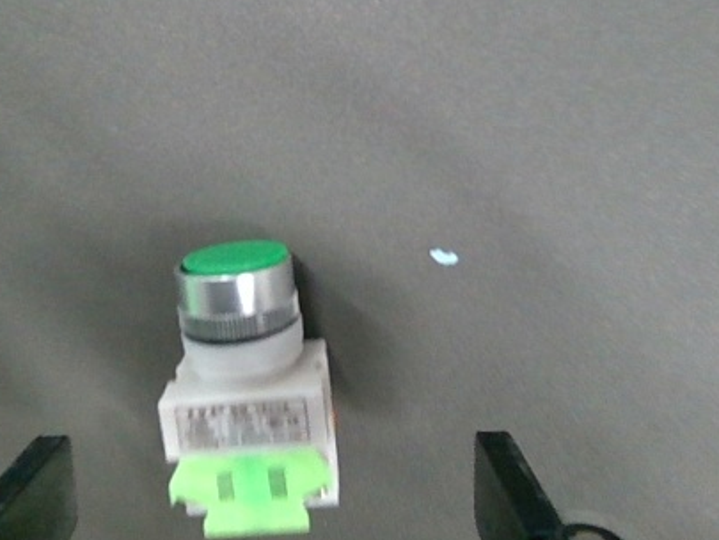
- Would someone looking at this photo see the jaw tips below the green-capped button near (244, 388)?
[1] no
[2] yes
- 2
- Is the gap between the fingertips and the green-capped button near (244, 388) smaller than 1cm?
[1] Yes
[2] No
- 2
